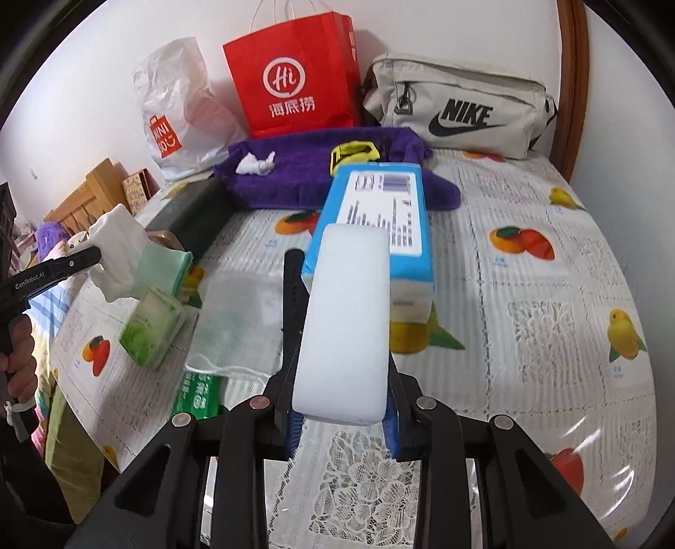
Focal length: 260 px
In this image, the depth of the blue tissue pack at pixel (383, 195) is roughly twenty-one centimetres.
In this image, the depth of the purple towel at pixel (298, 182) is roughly twenty-nine centimetres.
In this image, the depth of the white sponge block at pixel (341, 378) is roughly eight centimetres.
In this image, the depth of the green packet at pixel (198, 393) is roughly seventeen centimetres.
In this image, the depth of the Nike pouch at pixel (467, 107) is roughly thirty-two centimetres.
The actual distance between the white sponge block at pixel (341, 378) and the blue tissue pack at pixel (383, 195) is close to seventeen centimetres.
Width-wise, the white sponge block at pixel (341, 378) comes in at three centimetres.
